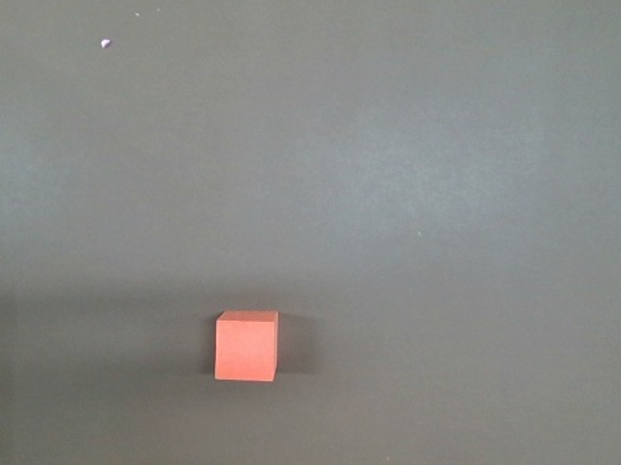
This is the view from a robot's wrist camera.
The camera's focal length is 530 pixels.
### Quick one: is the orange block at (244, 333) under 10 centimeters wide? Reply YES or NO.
YES

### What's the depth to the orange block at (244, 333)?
537 millimeters

